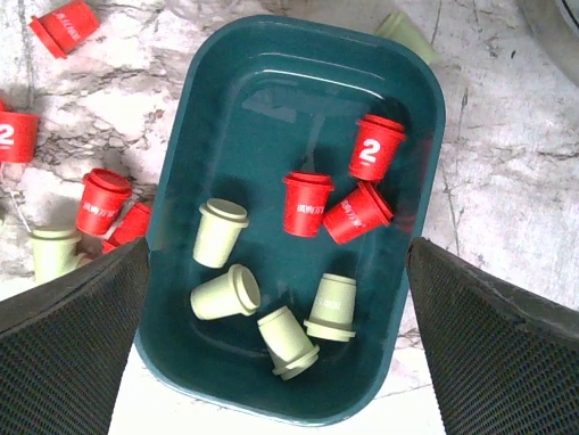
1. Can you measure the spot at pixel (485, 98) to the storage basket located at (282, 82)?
approx. 15.4 centimeters
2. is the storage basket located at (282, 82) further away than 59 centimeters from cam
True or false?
false
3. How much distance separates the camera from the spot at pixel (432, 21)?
approx. 33.5 centimeters
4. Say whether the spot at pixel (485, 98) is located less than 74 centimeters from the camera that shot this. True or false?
true
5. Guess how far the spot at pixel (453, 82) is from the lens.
approx. 33.5 centimeters
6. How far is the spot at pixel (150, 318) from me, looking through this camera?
approx. 29.4 centimeters
